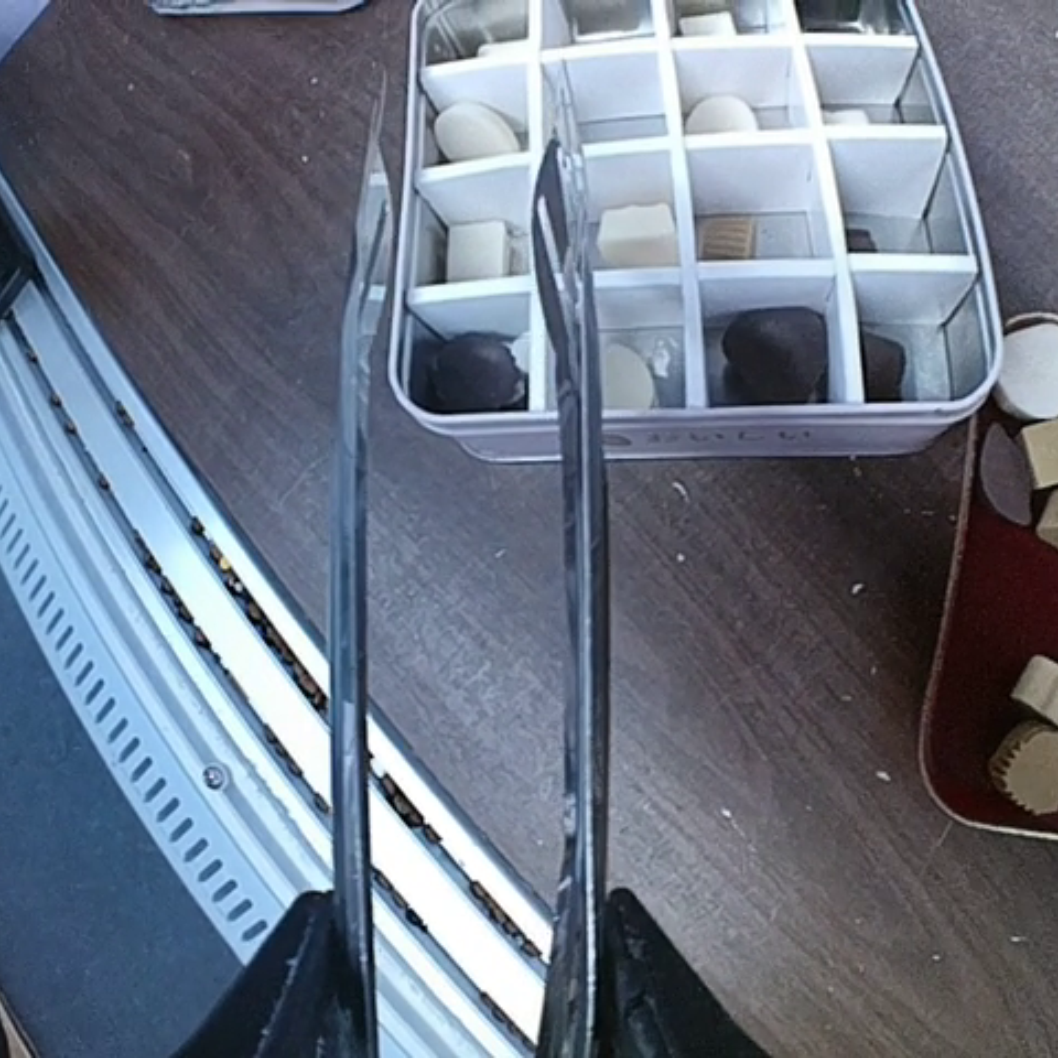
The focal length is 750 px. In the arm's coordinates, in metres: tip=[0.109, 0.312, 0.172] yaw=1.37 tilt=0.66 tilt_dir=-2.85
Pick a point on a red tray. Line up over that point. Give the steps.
Red tray: at (1023, 600)
Where the gripper would land: (628, 750)
Error right in the image ≈ 0.139 m
Error up in the image ≈ 0.042 m
Image right, in the arm's axes = (cos(yaw), sin(yaw)) = (cos(1.37), sin(1.37)) = (0.199, 0.980)
Image up, in the arm's axes = (-sin(yaw), cos(yaw)) = (-0.980, 0.199)
Move = error right × image right + error up × image up = 0.139 × (0.199, 0.980) + 0.042 × (-0.980, 0.199) = (-0.013, 0.145) m
Goal = tip + move = (0.109, 0.312) + (-0.013, 0.145) = (0.096, 0.457) m
Length of the move = √((-0.013)² + 0.145²) = 0.146 m
Lined up before the move (within 0.02 m)? 0.146 ≥ 0.02, so no
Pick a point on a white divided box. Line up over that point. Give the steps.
White divided box: at (832, 208)
Where the gripper would land: (628, 750)
Error right in the image ≈ 0.080 m
Error up in the image ≈ 0.158 m
Image right, in the arm's axes = (cos(yaw), sin(yaw)) = (cos(1.37), sin(1.37)) = (0.199, 0.980)
Image up, in the arm's axes = (-sin(yaw), cos(yaw)) = (-0.980, 0.199)
Move = error right × image right + error up × image up = 0.080 × (0.199, 0.980) + 0.158 × (-0.980, 0.199) = (-0.139, 0.110) m
Goal = tip + move = (0.109, 0.312) + (-0.139, 0.110) = (-0.030, 0.422) m
Length of the move = √((-0.139)² + 0.110²) = 0.177 m
Lined up before the move (within 0.02 m)? 0.177 ≥ 0.02, so no
